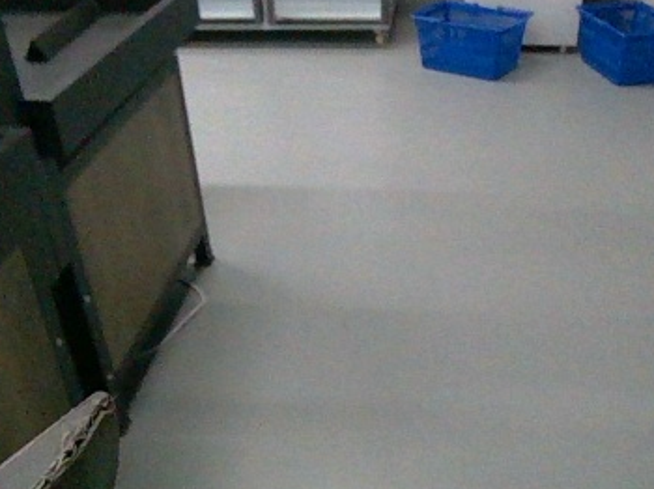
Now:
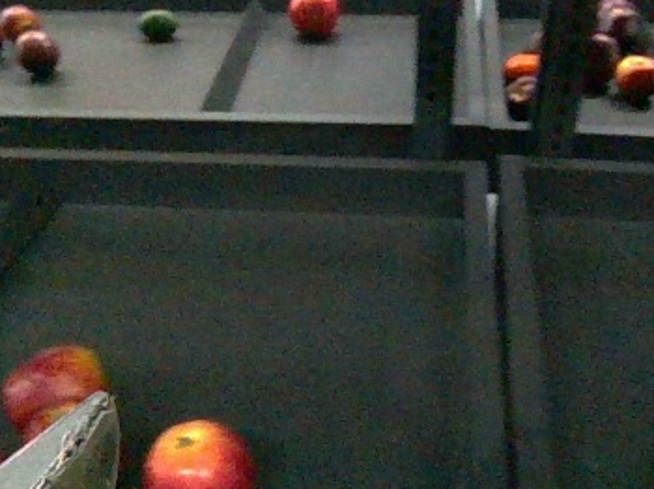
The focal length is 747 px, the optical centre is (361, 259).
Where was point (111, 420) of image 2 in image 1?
on the gripper
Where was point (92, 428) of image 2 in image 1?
on the gripper
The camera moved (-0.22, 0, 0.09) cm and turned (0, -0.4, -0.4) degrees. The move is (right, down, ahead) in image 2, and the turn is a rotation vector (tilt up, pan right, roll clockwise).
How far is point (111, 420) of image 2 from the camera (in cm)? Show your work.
Same point in image 1: it moves with the camera, so can't triangulate
Depth ≈ 9.8 cm
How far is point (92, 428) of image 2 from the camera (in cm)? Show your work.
Same point in image 1: it moves with the camera, so can't triangulate
Depth ≈ 9.1 cm
